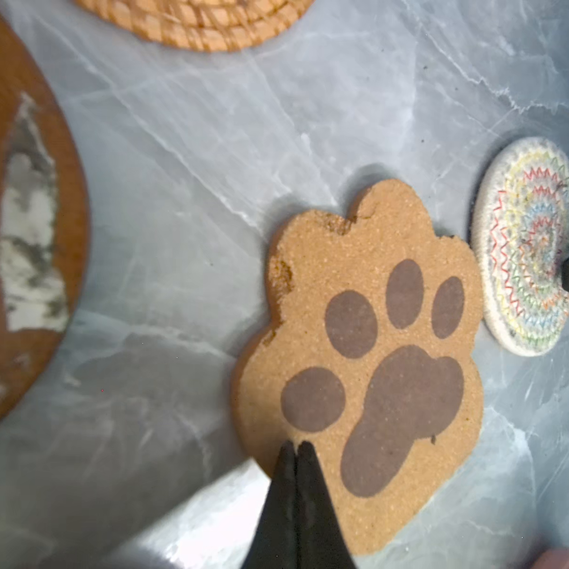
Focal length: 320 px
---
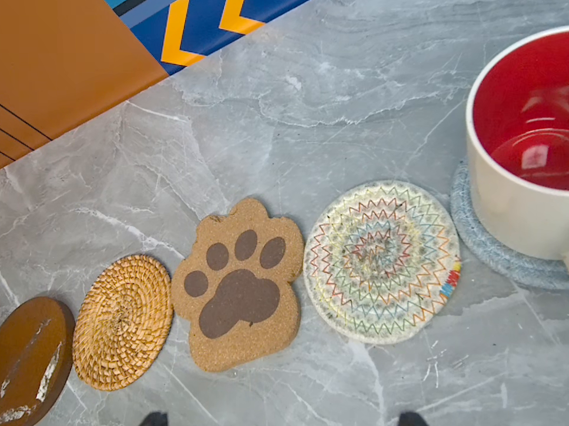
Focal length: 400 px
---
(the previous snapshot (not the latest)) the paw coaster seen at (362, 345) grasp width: 0.114 metres
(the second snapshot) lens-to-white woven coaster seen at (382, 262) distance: 0.263 metres
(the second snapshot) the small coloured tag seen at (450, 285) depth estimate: 0.240 metres
